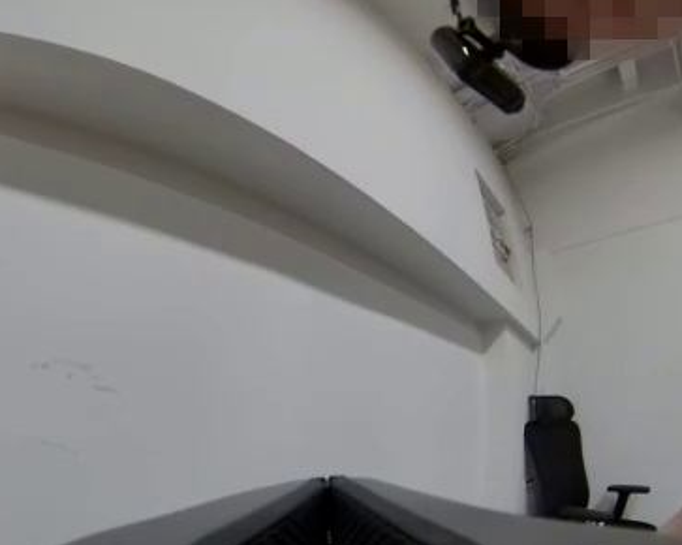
How far away does the surface at (x=511, y=269) sit from the point where this was shot in centimeters? No need to be exact. Say it as you would aloud.
one hundred forty-eight centimetres
Please report the distance between the lens and the surface at (x=160, y=126). Report lengths in centimeters. No need to be exact. Say it as you would aloud.
forty-three centimetres
Guess how far the surface at (x=258, y=185) is from the lens. Report lengths in centimeters. No need to be exact. Say it as you would aloud.
fifty-eight centimetres
Which is closer to the camera if you compare the surface at (x=517, y=358) and the surface at (x=139, y=374)?
the surface at (x=139, y=374)
What distance is the surface at (x=517, y=327) from the camera at in centimeters? No need to be exact. Say it as you would aloud.
one hundred twenty-seven centimetres
Work out how far the surface at (x=81, y=168) is from the camera's viewpoint. Report lengths in centimeters. No need to be exact. Say it as you would aloud.
thirty-eight centimetres
Measure how far the surface at (x=517, y=327) and the surface at (x=517, y=358) are from each other. Report lengths in centimeters. No need to be exact. Say it as you would aloud.
fifteen centimetres
